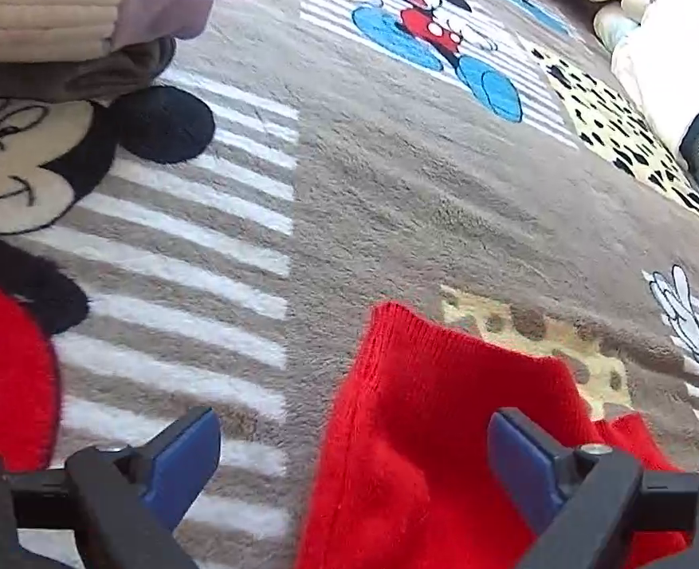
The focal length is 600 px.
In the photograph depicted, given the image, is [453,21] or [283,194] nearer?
[283,194]

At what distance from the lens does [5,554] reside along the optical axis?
6.1cm

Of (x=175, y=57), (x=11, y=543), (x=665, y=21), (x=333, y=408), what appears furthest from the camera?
(x=665, y=21)

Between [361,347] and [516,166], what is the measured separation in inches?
10.43

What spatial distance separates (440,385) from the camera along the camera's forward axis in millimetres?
213

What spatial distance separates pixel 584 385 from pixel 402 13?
414 millimetres

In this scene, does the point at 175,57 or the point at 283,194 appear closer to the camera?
the point at 283,194

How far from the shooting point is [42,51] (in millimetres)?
212

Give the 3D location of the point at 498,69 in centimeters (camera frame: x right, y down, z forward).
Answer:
(15.5, -22.4, 57.8)

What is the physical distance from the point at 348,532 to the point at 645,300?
34.2 centimetres

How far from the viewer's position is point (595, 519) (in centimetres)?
7.4

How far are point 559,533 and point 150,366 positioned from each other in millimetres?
153

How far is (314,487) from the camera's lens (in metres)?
0.179

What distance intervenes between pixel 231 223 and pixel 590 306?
23.8 centimetres

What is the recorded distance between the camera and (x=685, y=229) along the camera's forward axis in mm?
578

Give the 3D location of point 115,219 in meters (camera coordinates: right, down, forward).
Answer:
(-0.092, -0.026, 0.221)

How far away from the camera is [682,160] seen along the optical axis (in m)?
0.759

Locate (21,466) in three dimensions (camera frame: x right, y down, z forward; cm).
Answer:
(-9.5, 5.3, 14.8)

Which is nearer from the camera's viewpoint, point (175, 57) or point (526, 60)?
point (175, 57)

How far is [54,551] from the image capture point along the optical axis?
13.1 cm

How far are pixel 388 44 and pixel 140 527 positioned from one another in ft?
1.548

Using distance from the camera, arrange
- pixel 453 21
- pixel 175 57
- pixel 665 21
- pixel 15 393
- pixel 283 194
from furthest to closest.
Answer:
1. pixel 665 21
2. pixel 453 21
3. pixel 175 57
4. pixel 283 194
5. pixel 15 393

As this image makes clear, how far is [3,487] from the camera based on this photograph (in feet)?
0.257
